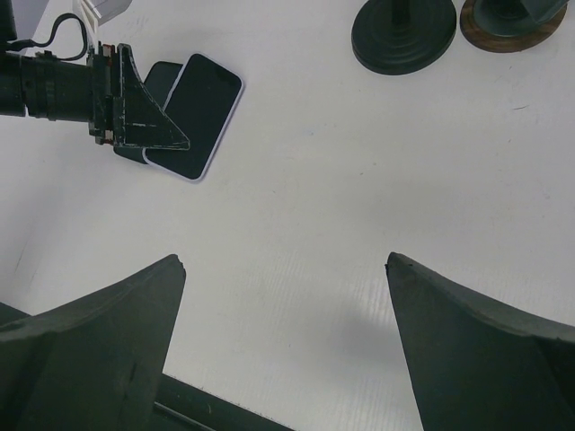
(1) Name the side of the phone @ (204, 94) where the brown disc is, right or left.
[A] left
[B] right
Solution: [B]
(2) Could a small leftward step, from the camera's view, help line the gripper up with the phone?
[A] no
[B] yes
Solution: [B]
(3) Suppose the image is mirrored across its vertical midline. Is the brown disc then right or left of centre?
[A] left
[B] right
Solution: [A]
